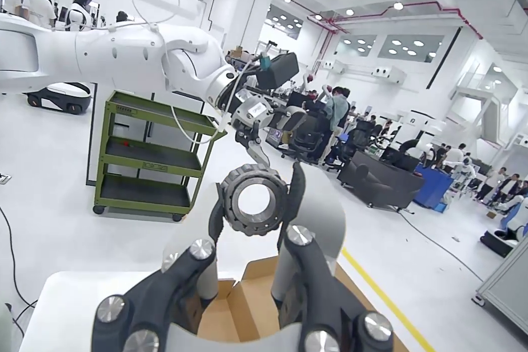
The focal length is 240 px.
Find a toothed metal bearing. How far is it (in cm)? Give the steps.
Pixel: (260, 224)
Opposite edges: (253, 164), (256, 235)
Apparent size = √((256 - 253)² + (235 - 164)²) = 71 px
Physical size ≈ 3.6 cm
Distance from the camera = focal length · physical size / apparent size = 240 · 3.6 / 71 = 12.2 cm
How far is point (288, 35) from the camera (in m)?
5.836
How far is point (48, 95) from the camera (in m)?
2.724
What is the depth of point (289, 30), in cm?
579.5
